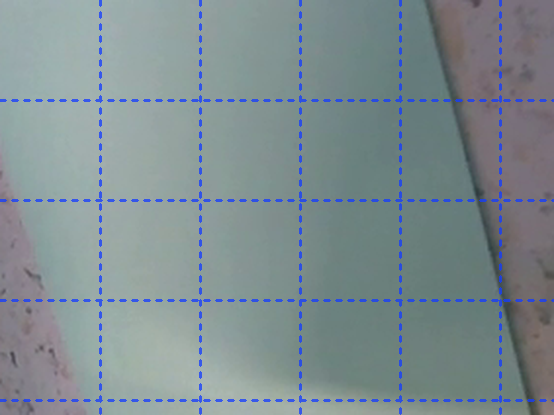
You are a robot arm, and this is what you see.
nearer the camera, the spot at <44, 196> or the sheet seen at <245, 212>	The sheet seen at <245, 212>.
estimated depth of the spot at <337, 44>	9.8cm.
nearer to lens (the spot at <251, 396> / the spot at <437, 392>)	The spot at <437, 392>.
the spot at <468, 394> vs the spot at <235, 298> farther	The spot at <235, 298>.
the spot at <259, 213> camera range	11.3cm.
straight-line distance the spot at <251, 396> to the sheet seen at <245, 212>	3.0cm.
